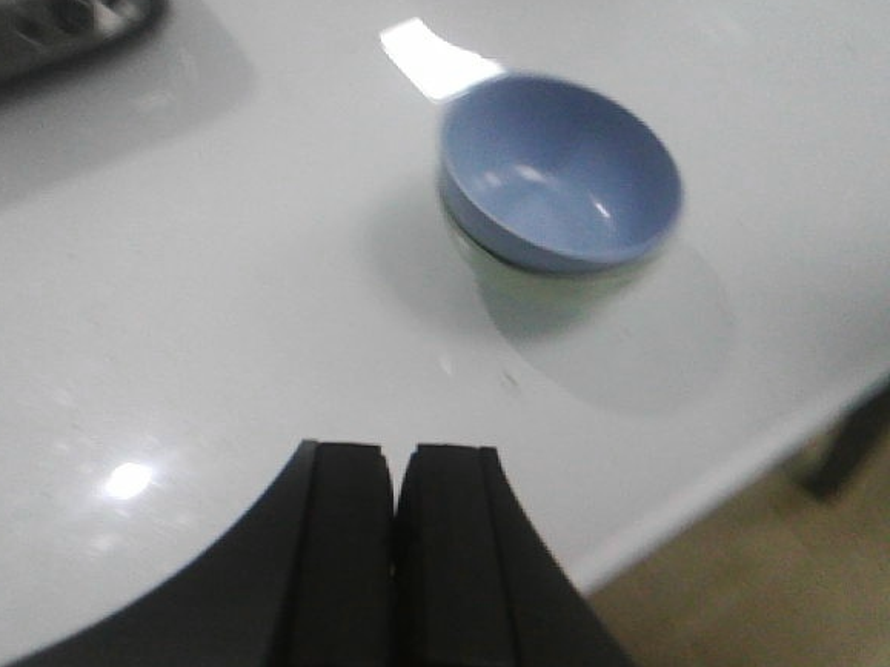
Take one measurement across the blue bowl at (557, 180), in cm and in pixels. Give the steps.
Real span ≈ 12.9 cm
Edges: (442, 149), (679, 208)
Span in the image = √((679 − 442)² + (208 − 149)²) = 244 px
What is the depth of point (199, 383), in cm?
41.3
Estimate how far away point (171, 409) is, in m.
0.40
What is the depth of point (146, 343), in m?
0.43
